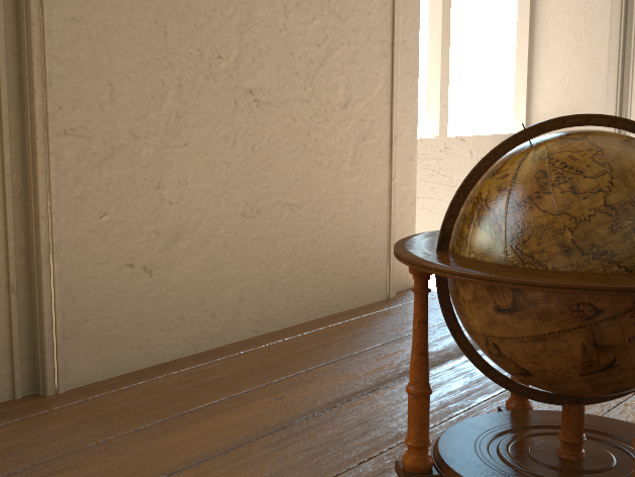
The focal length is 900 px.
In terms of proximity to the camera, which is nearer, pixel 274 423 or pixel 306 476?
pixel 306 476

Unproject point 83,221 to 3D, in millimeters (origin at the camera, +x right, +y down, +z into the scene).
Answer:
(-1223, -87, 4610)

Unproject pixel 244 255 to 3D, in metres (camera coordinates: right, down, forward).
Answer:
(-0.46, 0.10, 5.61)

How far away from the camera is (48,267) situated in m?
4.47

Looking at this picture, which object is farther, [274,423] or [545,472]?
[274,423]

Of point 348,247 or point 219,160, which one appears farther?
point 348,247

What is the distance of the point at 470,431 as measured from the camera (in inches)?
136

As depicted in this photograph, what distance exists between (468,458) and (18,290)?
2.45 m

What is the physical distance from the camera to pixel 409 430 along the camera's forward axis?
3.16 m

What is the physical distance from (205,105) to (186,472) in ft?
7.75

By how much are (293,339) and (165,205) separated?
1.27m

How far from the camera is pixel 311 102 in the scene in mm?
5979

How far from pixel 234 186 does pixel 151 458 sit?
2140 mm

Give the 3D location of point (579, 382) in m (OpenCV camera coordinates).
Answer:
(0.83, 0.46, 2.90)

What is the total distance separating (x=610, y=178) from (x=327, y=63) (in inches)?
139

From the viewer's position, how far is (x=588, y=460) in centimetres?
320

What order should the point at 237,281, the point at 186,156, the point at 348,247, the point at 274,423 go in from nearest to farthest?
the point at 274,423 → the point at 186,156 → the point at 237,281 → the point at 348,247

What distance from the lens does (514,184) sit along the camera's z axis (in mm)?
2899

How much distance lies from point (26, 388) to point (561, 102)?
766 cm

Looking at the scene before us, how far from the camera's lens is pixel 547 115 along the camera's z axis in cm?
1057

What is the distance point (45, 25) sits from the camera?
4.31 m

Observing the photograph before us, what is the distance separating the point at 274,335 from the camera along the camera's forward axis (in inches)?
228

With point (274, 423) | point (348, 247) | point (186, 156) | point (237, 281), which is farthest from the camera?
point (348, 247)
